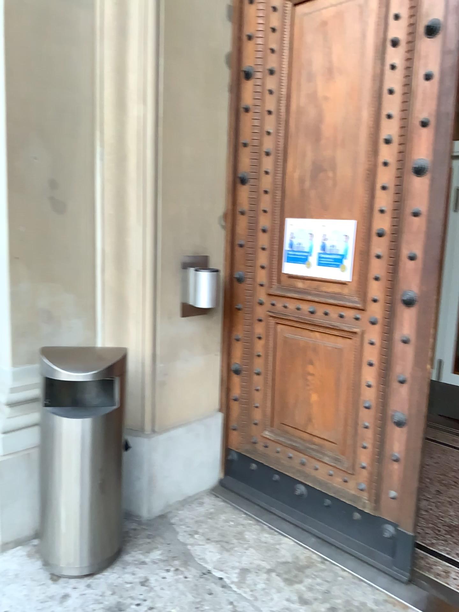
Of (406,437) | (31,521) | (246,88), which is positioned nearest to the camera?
(406,437)

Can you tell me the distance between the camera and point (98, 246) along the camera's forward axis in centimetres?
271

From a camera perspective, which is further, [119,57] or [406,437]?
[119,57]

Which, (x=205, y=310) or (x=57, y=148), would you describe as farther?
(x=205, y=310)

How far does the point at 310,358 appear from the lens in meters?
2.73

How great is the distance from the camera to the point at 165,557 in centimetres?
253

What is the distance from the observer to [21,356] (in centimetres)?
262

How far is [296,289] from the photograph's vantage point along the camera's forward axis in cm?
277

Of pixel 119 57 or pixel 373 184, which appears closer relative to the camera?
pixel 373 184

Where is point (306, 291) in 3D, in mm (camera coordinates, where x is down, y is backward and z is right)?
(-41, -2727, 414)

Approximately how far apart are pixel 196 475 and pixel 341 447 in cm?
96

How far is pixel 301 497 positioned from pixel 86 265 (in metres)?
1.74

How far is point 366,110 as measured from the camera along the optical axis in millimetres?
2389

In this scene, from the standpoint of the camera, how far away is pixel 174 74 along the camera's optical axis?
2.67m

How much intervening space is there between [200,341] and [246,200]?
862mm

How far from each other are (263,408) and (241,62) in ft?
6.46

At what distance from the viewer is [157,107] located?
265 centimetres

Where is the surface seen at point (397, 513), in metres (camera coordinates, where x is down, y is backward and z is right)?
(1.01, -2.41, 0.80)

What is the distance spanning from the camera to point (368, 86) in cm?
237

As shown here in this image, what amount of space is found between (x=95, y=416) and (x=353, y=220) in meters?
1.52

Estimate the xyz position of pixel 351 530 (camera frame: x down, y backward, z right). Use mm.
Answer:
(1179, -2598, 626)

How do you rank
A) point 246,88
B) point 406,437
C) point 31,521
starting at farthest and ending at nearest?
point 246,88 → point 31,521 → point 406,437

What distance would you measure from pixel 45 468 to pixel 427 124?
7.51 feet
